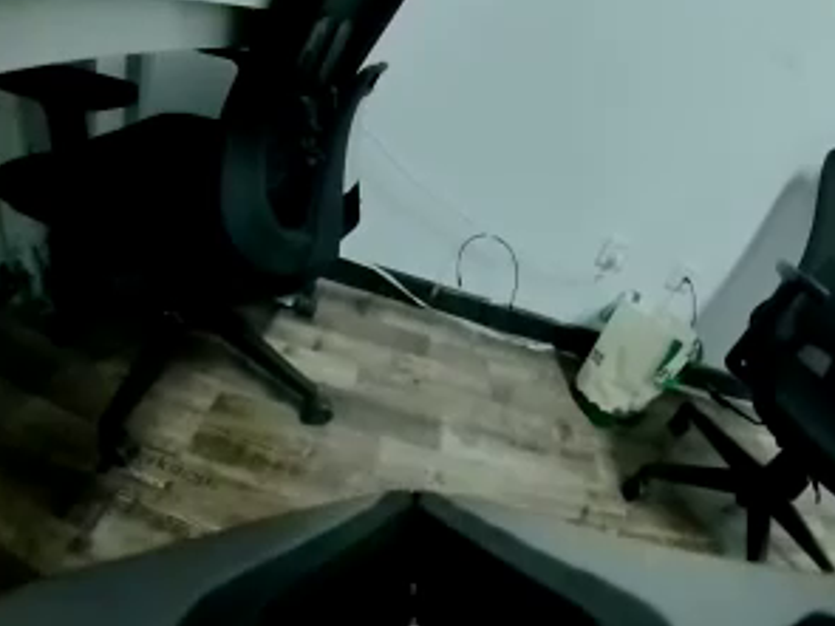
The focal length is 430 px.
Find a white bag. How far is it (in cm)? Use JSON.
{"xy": [643, 355], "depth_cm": 99.9}
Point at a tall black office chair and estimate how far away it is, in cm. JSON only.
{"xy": [329, 100], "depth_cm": 59.4}
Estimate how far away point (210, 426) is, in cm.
77.7
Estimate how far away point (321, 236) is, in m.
0.637
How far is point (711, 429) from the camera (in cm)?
102.9
